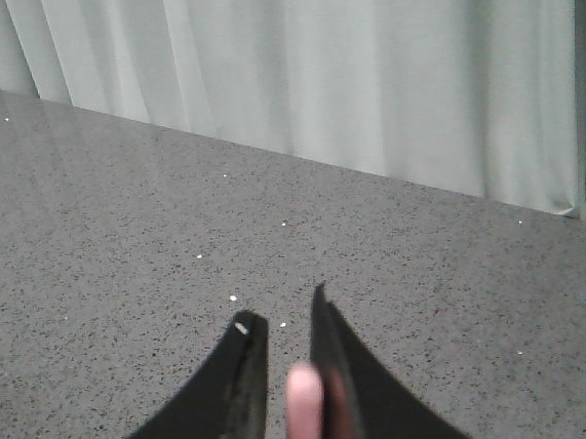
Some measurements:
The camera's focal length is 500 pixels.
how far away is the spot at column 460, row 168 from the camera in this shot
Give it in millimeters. 556 millimetres
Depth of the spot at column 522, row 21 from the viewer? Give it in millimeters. 454 millimetres
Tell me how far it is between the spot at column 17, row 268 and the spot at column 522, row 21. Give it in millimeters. 534 millimetres
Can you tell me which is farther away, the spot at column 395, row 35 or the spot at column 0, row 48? the spot at column 0, row 48
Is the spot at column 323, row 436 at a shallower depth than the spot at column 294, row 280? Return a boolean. true
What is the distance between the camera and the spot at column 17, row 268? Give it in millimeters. 508 millimetres
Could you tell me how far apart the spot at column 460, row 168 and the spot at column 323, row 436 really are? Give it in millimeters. 506 millimetres
